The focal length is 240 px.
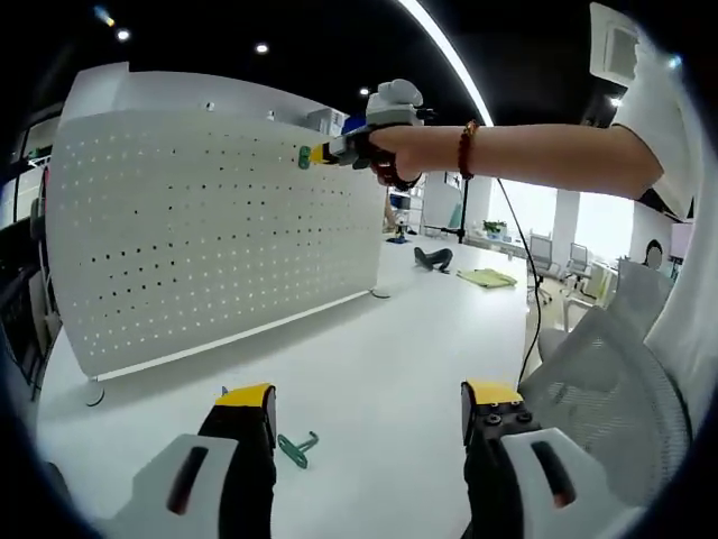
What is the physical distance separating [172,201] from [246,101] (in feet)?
9.61

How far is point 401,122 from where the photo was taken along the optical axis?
0.843ft

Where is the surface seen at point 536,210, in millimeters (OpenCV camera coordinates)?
(3839, -1432, 4114)

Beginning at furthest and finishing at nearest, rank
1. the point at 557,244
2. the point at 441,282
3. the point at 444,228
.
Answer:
the point at 557,244 > the point at 444,228 > the point at 441,282

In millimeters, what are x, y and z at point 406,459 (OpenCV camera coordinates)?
(44, 193, 190)

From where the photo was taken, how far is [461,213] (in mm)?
2103

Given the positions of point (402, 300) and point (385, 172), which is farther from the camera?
point (402, 300)

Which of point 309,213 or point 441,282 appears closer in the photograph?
point 309,213

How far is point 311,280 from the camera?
47.9 cm

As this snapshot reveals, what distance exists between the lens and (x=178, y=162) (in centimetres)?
21.9

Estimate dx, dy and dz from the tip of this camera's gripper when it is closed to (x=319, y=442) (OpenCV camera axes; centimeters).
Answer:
(-4.6, 12.9, 8.0)

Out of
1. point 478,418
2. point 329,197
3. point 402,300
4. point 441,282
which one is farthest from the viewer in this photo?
point 441,282

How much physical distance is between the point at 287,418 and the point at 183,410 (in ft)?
0.46

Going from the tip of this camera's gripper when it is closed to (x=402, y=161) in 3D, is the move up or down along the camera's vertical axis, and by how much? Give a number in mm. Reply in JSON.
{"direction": "up", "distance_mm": 186}

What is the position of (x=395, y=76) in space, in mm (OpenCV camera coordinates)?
(438, -2778, 2450)

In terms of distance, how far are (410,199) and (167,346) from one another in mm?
4745

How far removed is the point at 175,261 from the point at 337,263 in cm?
34.1

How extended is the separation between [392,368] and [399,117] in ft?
1.18

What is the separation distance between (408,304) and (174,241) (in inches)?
20.66

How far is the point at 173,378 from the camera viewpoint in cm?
23.4

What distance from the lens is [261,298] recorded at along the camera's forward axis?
1.292 feet

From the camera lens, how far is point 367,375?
1.070 feet

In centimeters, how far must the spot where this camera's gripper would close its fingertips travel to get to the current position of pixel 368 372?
23.0

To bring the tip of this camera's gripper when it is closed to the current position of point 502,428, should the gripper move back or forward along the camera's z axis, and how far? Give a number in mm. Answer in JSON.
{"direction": "back", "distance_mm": 63}

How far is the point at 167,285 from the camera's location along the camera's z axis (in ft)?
0.82

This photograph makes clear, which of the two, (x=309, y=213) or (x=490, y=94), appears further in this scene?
(x=490, y=94)

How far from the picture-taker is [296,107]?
2.61 metres
